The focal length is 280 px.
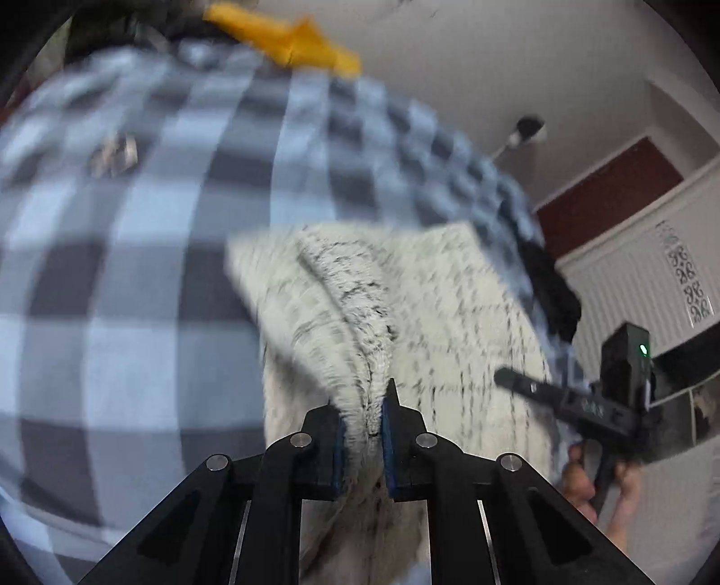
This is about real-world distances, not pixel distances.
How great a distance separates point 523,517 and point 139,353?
8.97 inches

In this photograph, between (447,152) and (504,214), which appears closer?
(447,152)

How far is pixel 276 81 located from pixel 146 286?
426mm

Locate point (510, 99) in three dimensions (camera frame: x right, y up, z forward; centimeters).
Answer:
(101.9, 148.3, 130.9)

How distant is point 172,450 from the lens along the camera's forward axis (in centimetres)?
14.0

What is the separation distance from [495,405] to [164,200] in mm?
326

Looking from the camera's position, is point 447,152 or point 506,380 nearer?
point 506,380

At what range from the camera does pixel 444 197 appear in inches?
19.85

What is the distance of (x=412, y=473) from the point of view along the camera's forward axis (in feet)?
0.226

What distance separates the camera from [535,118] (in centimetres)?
134.3

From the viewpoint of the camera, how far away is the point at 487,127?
1563mm

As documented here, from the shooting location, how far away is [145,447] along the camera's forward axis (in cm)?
12.9

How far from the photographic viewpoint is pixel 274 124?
30.9 cm

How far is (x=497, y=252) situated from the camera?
1.797ft

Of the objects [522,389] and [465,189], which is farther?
[465,189]

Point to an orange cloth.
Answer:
[288, 40]

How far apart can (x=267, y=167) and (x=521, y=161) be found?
237.4 cm

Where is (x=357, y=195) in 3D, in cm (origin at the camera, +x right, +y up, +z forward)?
(-1.0, 15.4, 34.8)
